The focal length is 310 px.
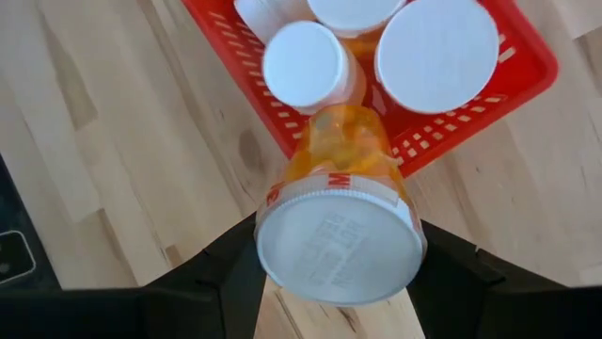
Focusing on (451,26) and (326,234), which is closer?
(326,234)

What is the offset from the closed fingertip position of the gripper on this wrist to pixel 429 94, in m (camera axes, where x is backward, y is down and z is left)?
(-0.012, -0.049, -0.039)

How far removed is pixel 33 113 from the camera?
0.932 feet

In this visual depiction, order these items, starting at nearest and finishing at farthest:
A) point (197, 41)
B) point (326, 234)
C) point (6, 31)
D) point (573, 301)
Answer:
point (573, 301)
point (326, 234)
point (197, 41)
point (6, 31)

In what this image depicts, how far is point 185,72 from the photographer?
23.1 cm

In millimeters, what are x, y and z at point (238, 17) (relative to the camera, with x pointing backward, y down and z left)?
(-178, -90, 39)

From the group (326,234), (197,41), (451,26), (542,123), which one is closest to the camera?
(326,234)

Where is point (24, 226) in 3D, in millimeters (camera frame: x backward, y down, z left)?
(-297, 55, 275)

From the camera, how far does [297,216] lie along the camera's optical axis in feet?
0.253

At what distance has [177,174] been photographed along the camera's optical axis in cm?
24.4

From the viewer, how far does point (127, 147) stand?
10.06 inches

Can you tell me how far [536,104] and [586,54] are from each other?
32 mm

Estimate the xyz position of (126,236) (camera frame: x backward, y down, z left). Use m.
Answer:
(-0.268, 0.059, 0.158)

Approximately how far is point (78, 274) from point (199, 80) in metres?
0.228

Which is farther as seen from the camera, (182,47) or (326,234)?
(182,47)

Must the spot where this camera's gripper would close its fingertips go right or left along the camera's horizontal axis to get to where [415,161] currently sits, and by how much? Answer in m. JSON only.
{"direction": "right", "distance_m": 0.039}

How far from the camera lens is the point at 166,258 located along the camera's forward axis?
258mm

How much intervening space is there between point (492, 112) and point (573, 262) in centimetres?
11.9

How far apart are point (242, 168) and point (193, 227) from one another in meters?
0.067

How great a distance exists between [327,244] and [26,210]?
0.361m

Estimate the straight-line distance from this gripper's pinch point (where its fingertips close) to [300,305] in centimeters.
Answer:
14.3

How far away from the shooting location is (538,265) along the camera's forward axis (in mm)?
177

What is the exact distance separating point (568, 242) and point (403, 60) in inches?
5.80

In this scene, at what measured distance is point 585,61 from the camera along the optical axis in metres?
0.160

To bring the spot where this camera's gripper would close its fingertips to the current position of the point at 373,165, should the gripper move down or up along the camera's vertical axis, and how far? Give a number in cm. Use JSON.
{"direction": "up", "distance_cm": 2.0}

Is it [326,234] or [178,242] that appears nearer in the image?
[326,234]

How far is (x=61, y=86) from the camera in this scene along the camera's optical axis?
0.885ft
